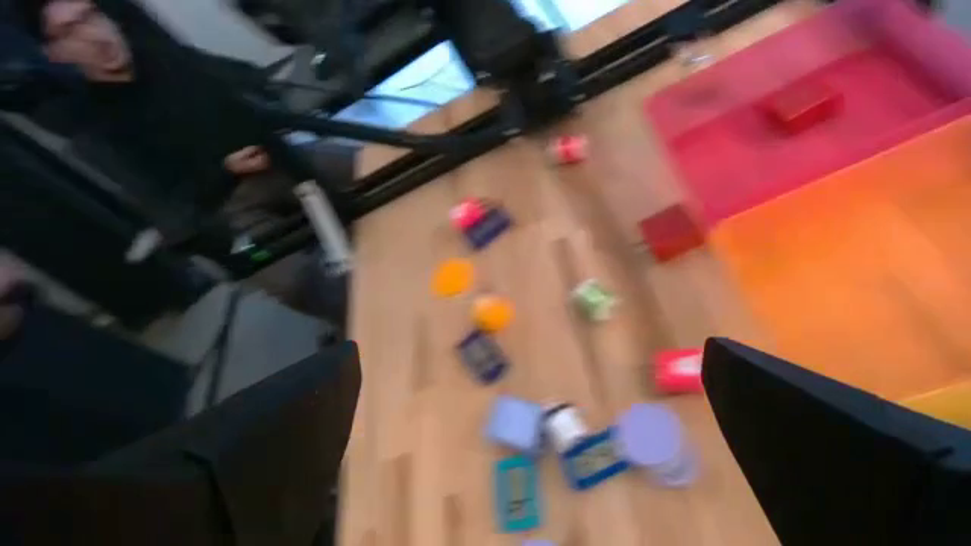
Operator: When the pale blue block at (513, 426) is pulled away from the red block at (672, 235), which side of the pale blue block at (513, 426) goes last, right or left?
Robot: Right
Operator: Is a rightward move in the image the correct choice for getting from the red block at (672, 235) to the pale blue block at (513, 426)?
Robot: No
Operator: Zoomed in at the top of this image and scrolling down, which of the red block at (672, 235) or the pale blue block at (513, 426) comes into view first?
Robot: The red block
